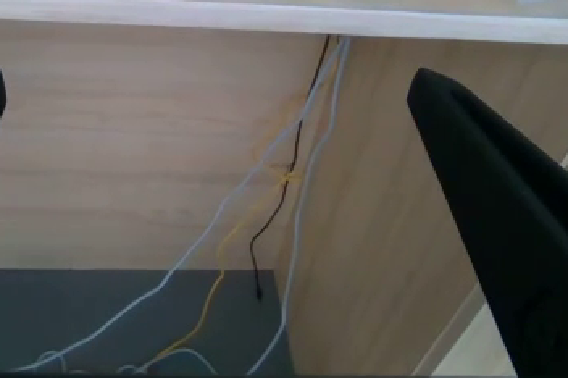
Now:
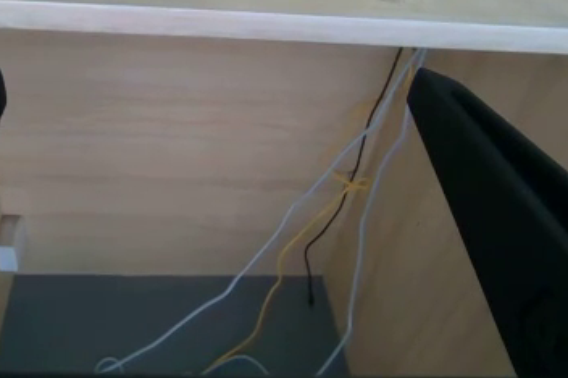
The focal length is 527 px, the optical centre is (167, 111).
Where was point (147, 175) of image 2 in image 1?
[85, 167]
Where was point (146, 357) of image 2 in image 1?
[86, 349]
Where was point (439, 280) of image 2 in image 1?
[358, 271]
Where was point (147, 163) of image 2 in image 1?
[84, 156]
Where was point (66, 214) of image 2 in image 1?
[10, 206]
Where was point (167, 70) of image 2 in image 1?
[92, 62]
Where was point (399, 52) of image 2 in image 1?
[326, 42]
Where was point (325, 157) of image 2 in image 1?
[261, 150]
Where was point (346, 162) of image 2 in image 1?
[279, 154]
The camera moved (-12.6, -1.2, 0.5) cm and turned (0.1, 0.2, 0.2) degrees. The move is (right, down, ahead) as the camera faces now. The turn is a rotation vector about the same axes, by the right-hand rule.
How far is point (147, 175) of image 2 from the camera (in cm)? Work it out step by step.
Match in image 1: (85, 167)
Lens distortion: small
Without the rotation = (85, 167) rotated by (-0.1, -0.2, -0.2) degrees = (83, 168)
Disparity in x = 83 - 147 = -64 px
Pixels from centre = 83 - 167 = -84 px
Depth = (focal length * move right - pixels from centre * move ahead) / disparity = (527 * (-12.6) - (-84) * 0.5) / (-64) = (-6640.2 - (-42)) / (-64) = -6598.2 / (-64) = 103.1 cm
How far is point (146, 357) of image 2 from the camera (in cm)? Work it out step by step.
Match in image 1: (86, 349)
Lens distortion: small
Without the rotation = (86, 349) rotated by (-0.1, -0.2, -0.2) degrees = (85, 351)
Disparity in x = 85 - 146 = -61 px
Pixels from centre = 85 - 167 = -82 px
Depth = (focal length * move right - pixels from centre * move ahead) / disparity = (527 * (-12.6) - (-82) * 0.5) / (-61) = (-6640.2 - (-41)) / (-61) = -6599.2 / (-61) = 108.2 cm
